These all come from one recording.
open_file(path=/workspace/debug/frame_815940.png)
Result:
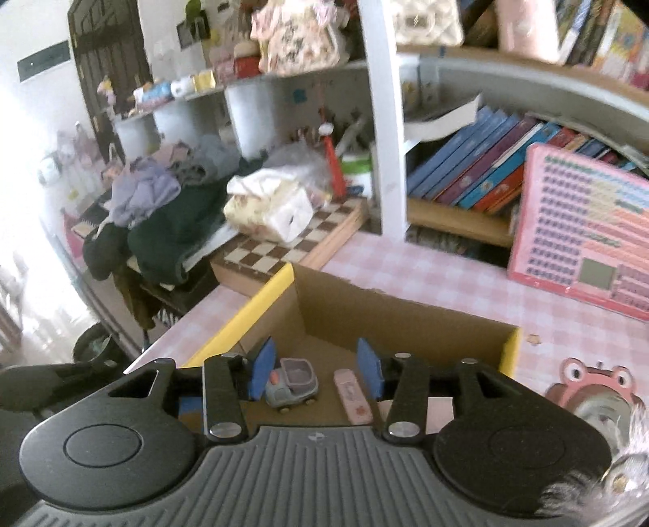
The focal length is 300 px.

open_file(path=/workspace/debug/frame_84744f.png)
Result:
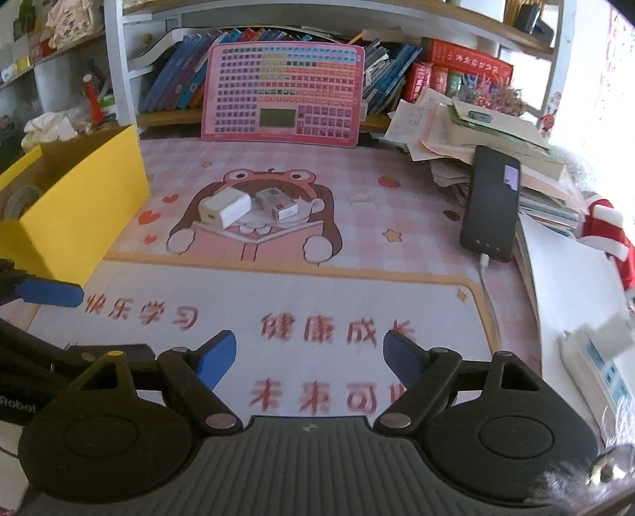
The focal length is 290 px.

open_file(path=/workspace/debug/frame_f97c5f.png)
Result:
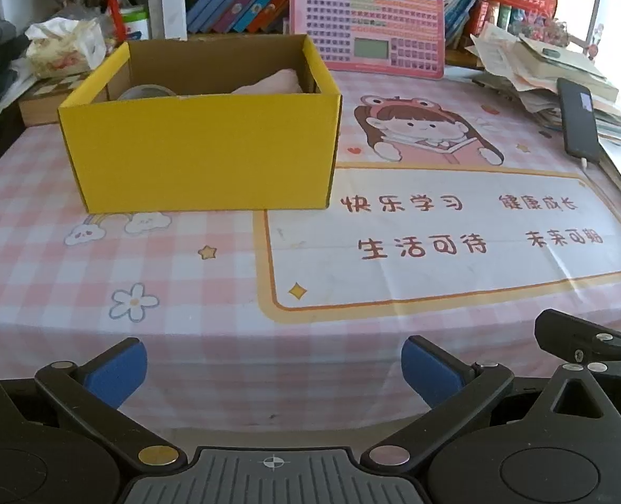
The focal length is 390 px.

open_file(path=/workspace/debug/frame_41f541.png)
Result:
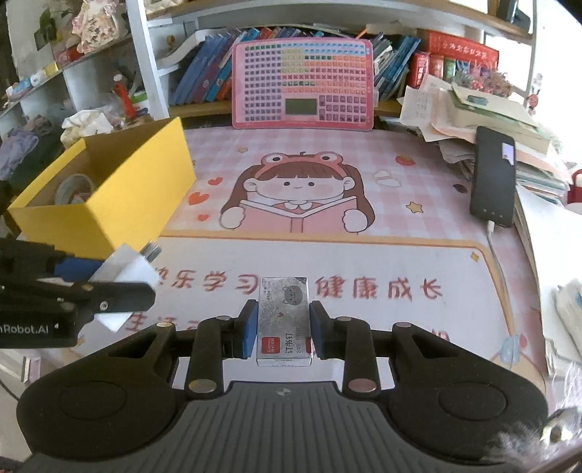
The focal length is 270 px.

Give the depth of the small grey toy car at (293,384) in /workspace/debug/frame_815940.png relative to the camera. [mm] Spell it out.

two hundred ninety-four millimetres

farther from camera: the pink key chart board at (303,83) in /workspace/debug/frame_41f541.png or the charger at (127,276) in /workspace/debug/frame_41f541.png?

the pink key chart board

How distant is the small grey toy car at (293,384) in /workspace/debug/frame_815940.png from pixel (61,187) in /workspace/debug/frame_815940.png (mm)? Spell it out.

two thousand four hundred sixty-one millimetres

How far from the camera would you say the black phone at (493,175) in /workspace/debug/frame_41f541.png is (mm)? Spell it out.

three hundred six millimetres

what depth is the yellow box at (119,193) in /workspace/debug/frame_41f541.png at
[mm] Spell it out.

two hundred sixty-three millimetres

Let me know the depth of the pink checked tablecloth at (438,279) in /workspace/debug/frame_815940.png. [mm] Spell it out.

four hundred thirty-seven millimetres

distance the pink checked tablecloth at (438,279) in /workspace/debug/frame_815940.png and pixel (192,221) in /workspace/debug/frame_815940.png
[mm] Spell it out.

four hundred thirty-eight millimetres

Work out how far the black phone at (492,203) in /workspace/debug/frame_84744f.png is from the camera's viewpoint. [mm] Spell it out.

three hundred twenty-five millimetres

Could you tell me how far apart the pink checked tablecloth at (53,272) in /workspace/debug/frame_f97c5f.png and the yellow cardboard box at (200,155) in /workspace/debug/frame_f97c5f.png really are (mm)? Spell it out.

one hundred sixty-eight millimetres

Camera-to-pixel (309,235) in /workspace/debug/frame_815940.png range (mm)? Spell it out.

four hundred ninety-one millimetres

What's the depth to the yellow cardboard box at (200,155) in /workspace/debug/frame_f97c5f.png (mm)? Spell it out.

three hundred twenty millimetres

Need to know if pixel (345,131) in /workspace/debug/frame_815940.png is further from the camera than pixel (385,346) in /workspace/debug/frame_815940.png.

yes

